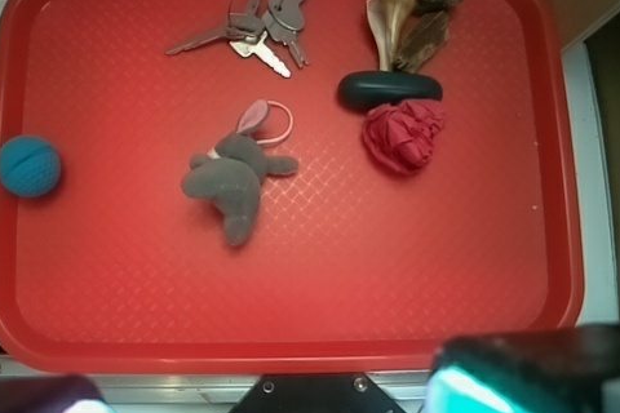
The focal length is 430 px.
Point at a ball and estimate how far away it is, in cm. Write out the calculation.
Pixel: (29, 165)
Opposite edges: (29, 136), (29, 198)
Apparent span = 198 - 136 = 62 px
Real span ~ 4.3 cm
Depth = focal length * real span / apparent span = 430 * 4.3 / 62 = 29.8 cm
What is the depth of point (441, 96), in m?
0.310
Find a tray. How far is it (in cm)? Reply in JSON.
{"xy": [271, 311], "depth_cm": 30.3}
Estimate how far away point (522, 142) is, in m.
0.318
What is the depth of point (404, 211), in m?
0.312
